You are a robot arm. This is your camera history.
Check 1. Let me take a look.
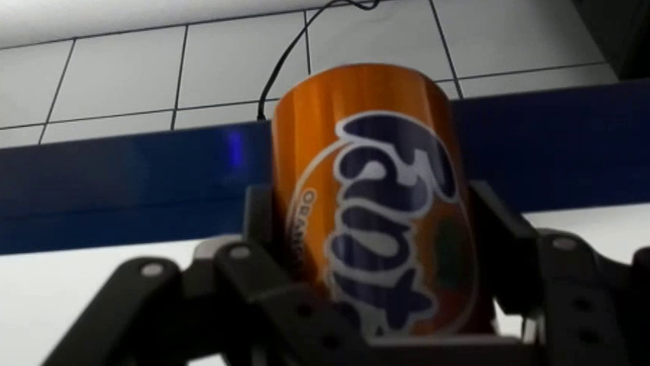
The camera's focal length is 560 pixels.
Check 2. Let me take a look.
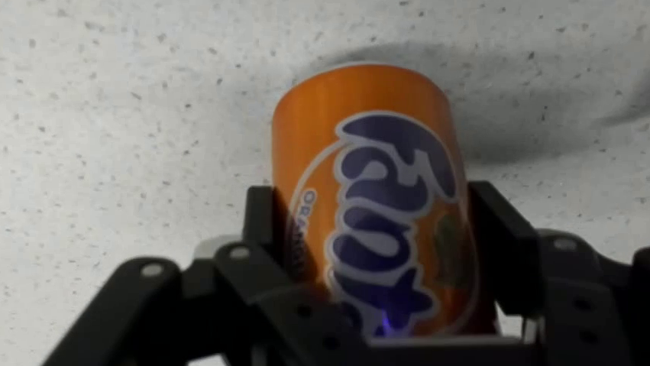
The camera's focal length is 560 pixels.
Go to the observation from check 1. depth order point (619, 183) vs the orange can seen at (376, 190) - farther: point (619, 183)
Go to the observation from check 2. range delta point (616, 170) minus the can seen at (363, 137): 7.8 cm
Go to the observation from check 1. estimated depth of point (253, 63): 85.0 cm
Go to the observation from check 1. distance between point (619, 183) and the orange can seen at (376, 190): 17.3 cm
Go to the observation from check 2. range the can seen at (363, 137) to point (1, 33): 11.3 cm
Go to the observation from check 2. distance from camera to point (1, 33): 15.7 cm
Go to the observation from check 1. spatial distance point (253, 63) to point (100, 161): 58.2 cm
